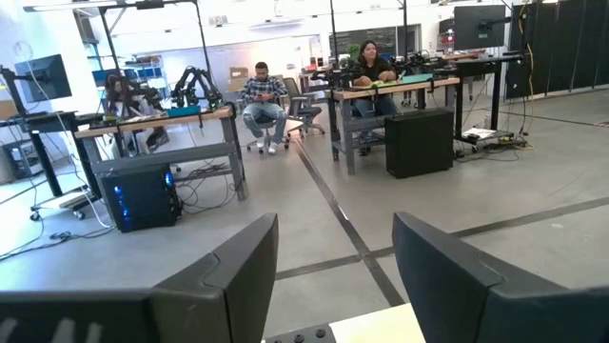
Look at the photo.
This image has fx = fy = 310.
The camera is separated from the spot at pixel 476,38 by 9 feet.
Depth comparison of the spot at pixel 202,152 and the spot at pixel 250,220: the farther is the spot at pixel 202,152.
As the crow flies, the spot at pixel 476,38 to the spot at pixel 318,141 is 7 feet.
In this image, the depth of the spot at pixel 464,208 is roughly 7 feet.
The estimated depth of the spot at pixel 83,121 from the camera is 8 feet.
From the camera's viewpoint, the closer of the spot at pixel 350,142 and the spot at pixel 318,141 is the spot at pixel 350,142.
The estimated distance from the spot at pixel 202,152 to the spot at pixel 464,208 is 7 feet.
